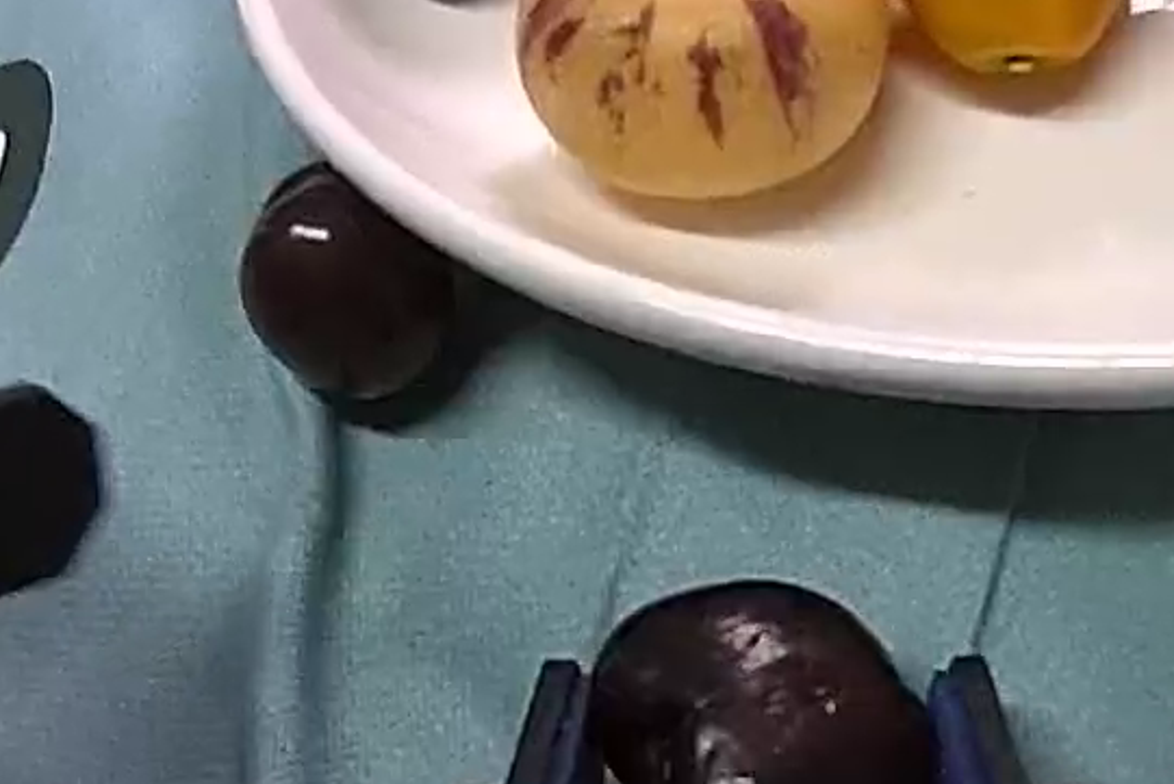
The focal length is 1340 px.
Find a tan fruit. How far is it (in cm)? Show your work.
Location: (699, 38)
Edge pixels: (517, 31), (888, 31)
Size in pixels = 888 - 517 = 371 px
Actual size ≈ 4.3 cm
Distance from the camera = focal length * actual size / size in pixels = 1340 * 4.3 / 371 = 15.5 cm
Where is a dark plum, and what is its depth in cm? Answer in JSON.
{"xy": [760, 724], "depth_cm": 10.8}
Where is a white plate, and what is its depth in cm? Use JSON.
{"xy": [1133, 233], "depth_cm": 15.7}
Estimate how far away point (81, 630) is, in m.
0.157
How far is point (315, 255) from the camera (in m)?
0.152
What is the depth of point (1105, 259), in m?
0.156
